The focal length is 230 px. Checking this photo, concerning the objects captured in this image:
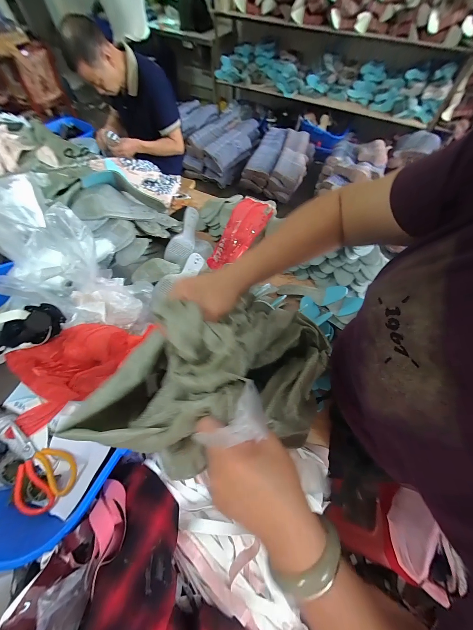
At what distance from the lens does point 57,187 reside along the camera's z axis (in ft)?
2.243

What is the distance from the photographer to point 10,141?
1.229 m

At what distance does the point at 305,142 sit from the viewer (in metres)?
2.321

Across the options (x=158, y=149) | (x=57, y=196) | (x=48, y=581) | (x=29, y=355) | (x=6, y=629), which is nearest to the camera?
(x=6, y=629)

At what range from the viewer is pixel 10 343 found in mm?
401

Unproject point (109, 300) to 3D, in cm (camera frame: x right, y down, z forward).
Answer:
(-28.8, -3.4, 53.1)

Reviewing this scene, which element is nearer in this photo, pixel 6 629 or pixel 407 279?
pixel 407 279

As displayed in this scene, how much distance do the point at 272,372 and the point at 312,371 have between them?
0.076m

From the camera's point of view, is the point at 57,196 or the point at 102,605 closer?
the point at 102,605

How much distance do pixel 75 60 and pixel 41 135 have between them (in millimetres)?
538

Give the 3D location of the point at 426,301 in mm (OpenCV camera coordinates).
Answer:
(175, -13, 214)

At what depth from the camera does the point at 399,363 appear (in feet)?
0.751

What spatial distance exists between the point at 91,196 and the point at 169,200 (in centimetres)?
42.3

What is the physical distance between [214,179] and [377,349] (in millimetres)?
2472

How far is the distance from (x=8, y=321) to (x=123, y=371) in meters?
0.303

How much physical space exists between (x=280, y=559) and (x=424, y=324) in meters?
0.239

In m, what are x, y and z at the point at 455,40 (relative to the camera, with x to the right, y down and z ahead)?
(1.538, -1.930, 1.640)

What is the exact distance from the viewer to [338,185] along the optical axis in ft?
5.382

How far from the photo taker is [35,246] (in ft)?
1.956

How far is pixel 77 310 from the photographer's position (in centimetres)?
52.5

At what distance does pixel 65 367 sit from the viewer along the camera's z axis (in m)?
0.490

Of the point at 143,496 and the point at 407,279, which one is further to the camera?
the point at 143,496

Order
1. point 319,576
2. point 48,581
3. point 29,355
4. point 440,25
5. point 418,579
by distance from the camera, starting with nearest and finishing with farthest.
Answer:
1. point 319,576
2. point 48,581
3. point 29,355
4. point 418,579
5. point 440,25
